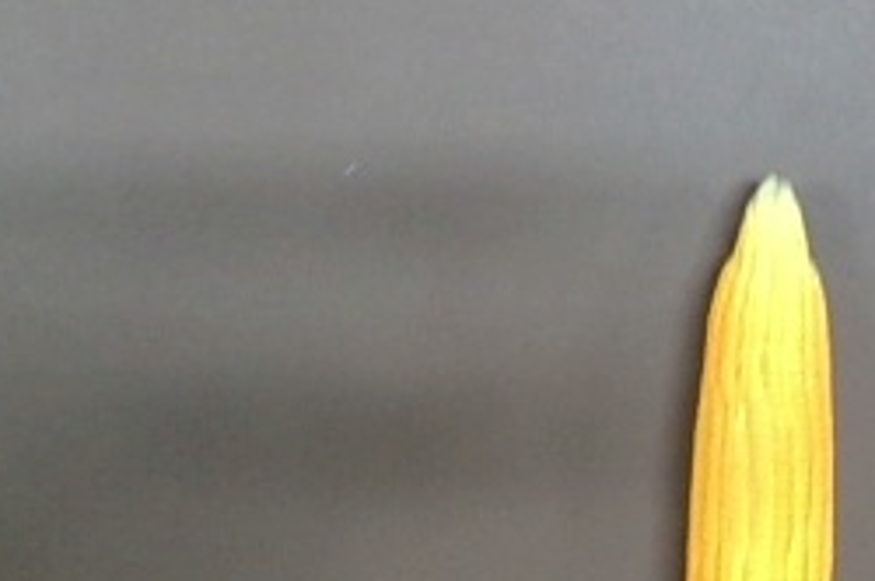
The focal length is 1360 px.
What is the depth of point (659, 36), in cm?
47.5
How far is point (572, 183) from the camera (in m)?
0.481
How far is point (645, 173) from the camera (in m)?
0.480
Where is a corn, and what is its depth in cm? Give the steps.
Location: (757, 523)
Endpoints: (693, 476), (830, 482)
Apparent span = √((830 - 693)² + (482 - 476)²) = 137 px
Actual span ≈ 4.6 cm
Distance = focal length × actual span / apparent span = 1360 × 4.6 / 137 = 45.7 cm
